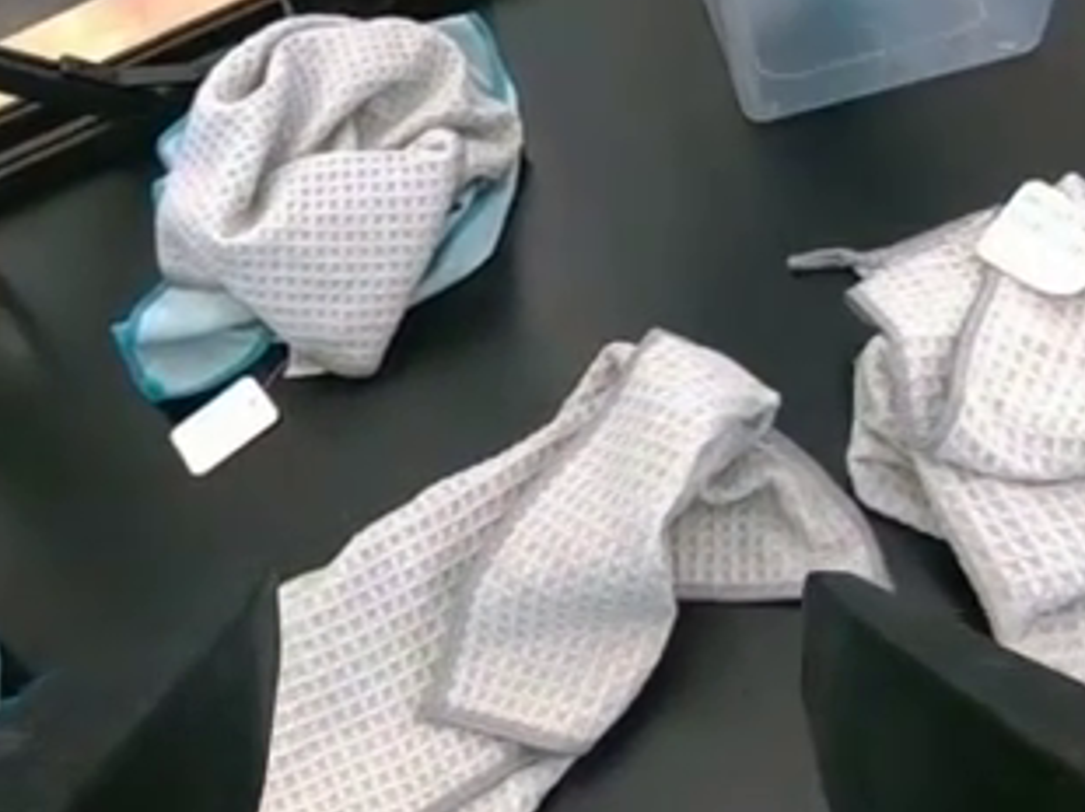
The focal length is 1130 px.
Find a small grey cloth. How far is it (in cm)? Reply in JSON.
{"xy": [481, 628], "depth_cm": 41.6}
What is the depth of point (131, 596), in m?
0.515
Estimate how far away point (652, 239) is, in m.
0.548
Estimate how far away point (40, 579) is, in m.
0.535
